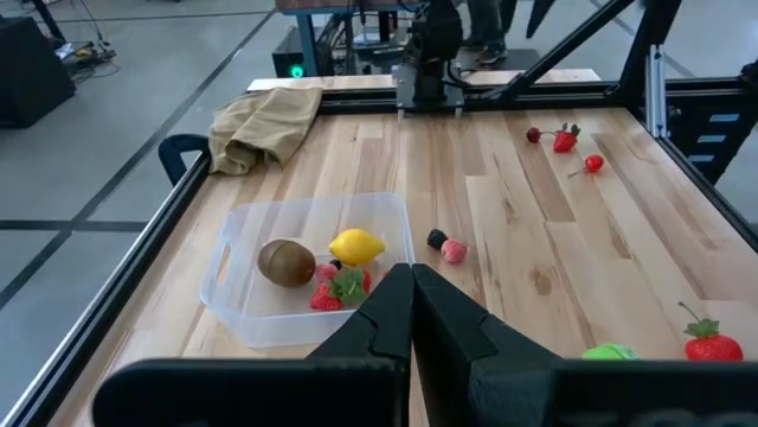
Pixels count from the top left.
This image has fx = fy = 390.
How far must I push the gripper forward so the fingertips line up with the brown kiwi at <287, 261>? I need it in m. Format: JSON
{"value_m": 0.281}
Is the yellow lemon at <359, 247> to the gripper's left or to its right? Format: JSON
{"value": "left"}
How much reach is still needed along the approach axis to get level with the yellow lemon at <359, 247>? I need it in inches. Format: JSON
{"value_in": 11.6}
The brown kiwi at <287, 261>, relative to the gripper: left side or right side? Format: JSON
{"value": "left"}
